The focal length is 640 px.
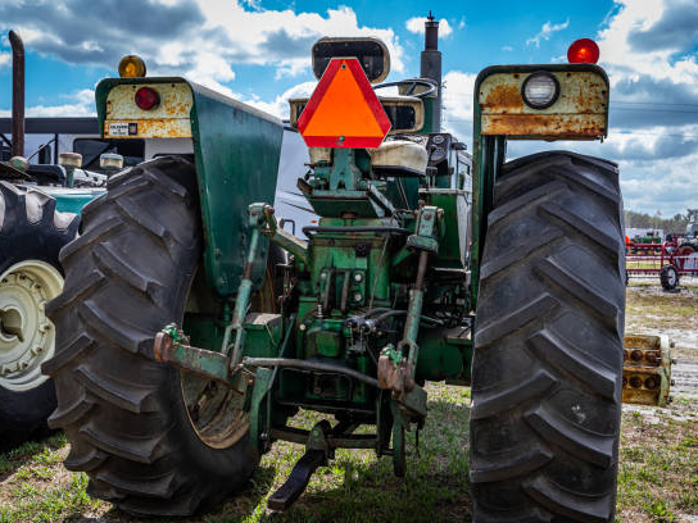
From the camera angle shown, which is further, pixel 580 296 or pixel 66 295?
pixel 66 295

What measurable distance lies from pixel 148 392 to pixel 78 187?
4.85m

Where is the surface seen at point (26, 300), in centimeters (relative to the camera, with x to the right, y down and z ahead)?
(-218, 26, 437)

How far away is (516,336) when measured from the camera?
6.48 feet

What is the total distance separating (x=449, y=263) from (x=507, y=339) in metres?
1.84

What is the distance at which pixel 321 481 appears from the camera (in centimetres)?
361

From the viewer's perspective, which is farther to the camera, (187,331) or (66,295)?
(187,331)

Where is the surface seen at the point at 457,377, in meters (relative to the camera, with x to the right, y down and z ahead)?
(0.54, 0.58, 3.20)

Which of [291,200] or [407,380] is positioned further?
[291,200]

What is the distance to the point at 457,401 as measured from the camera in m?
5.37

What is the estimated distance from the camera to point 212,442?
3139 mm

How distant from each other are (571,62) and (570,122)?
24 centimetres

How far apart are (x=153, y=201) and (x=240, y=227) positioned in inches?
21.5

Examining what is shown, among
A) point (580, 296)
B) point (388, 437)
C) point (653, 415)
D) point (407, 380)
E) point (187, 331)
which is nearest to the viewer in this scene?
point (580, 296)

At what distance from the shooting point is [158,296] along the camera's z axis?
2695 millimetres

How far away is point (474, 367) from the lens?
2.00 m

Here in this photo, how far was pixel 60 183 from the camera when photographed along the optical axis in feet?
23.8

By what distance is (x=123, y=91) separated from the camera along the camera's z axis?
296 centimetres

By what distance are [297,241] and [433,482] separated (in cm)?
160

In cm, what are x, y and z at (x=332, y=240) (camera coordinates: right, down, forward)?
(-8, -10, 306)

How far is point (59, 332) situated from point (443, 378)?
180 centimetres

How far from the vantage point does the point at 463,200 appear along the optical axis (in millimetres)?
3702

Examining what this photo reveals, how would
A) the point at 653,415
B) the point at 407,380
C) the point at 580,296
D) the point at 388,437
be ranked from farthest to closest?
the point at 653,415 → the point at 388,437 → the point at 407,380 → the point at 580,296
